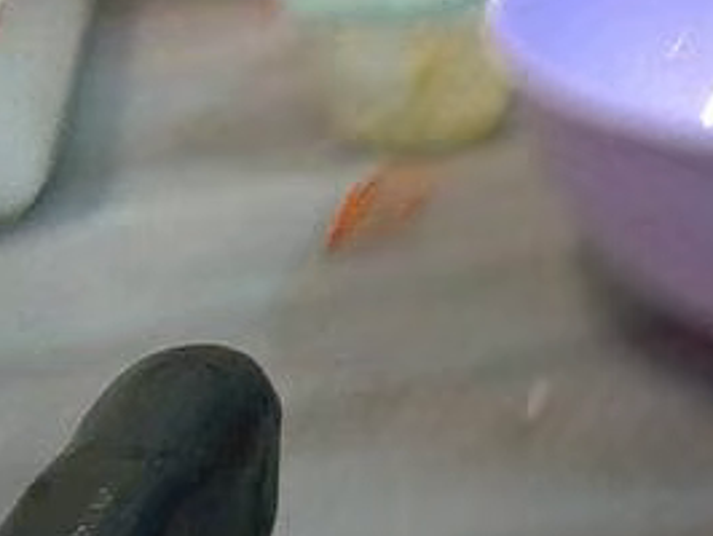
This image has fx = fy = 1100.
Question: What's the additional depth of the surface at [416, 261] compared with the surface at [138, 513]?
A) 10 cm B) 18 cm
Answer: B

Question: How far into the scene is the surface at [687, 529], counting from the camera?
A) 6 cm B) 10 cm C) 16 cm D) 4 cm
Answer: C

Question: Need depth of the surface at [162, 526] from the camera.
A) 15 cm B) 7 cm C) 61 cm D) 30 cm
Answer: B

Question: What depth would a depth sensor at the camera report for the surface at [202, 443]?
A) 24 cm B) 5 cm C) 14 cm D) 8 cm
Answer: D

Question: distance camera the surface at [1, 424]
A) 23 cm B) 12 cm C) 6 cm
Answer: A

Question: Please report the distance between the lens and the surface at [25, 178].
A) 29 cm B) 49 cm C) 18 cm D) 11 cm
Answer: A

